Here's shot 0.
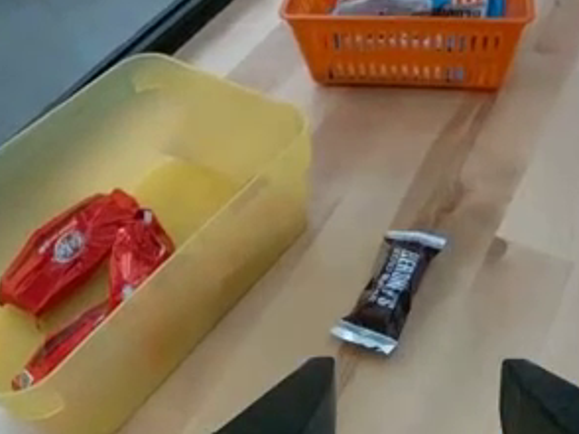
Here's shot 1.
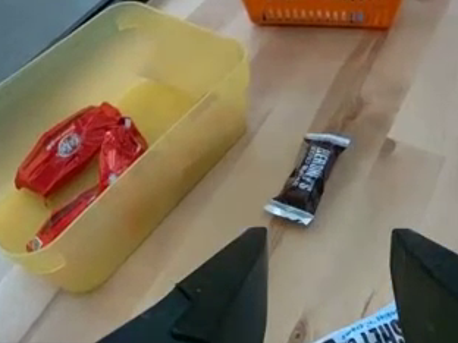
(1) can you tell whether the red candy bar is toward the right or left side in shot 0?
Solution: Left.
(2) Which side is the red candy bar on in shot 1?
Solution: Left.
